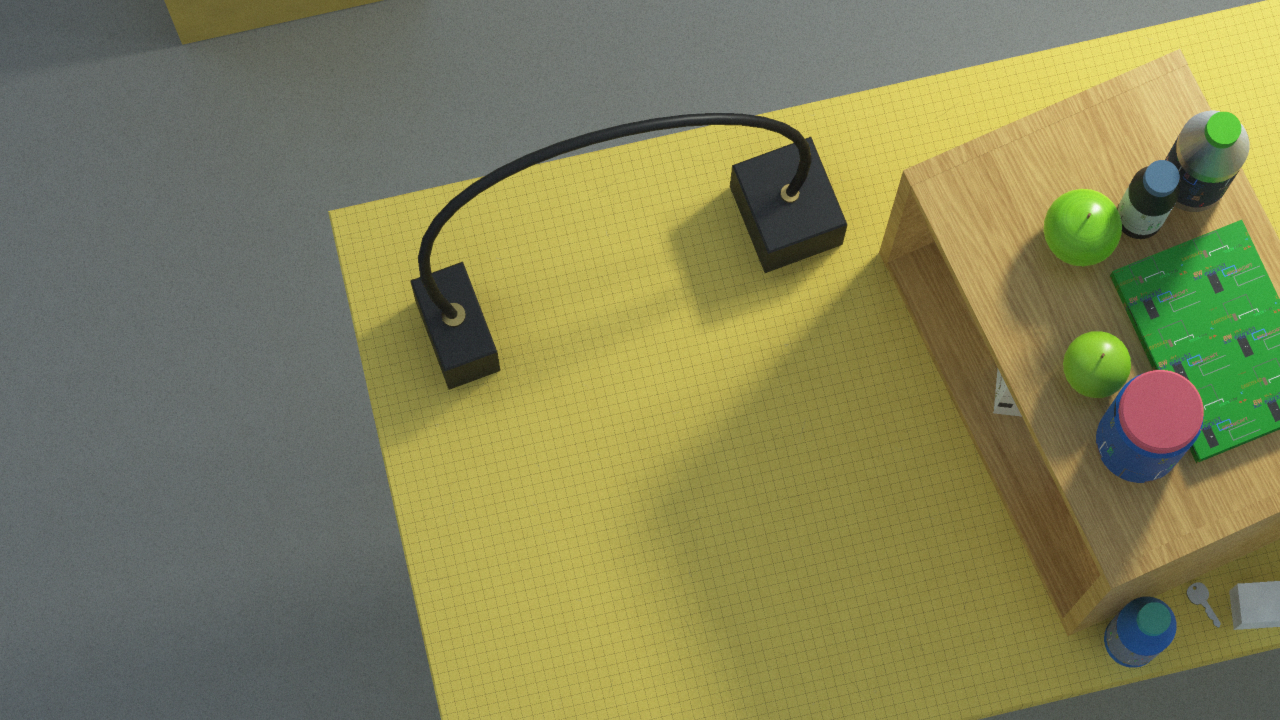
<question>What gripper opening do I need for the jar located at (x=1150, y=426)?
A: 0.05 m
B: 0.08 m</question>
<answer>B</answer>
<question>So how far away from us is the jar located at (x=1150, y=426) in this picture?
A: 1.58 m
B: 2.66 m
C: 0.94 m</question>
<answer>B</answer>
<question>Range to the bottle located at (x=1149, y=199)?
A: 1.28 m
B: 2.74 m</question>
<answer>B</answer>
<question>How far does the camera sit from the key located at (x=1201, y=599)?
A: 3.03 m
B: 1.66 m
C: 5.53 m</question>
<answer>A</answer>
